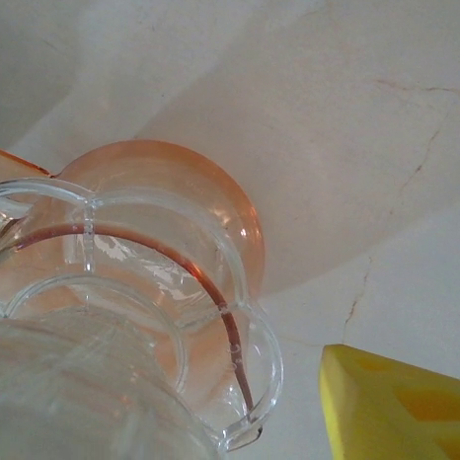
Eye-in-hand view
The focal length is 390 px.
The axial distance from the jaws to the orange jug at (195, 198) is 9.6 centimetres.
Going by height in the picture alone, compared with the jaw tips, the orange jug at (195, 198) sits higher.
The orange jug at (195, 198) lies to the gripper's left.
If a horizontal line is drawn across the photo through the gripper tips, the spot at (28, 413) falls below it.
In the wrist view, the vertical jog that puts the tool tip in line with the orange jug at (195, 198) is 0.2 centimetres up.
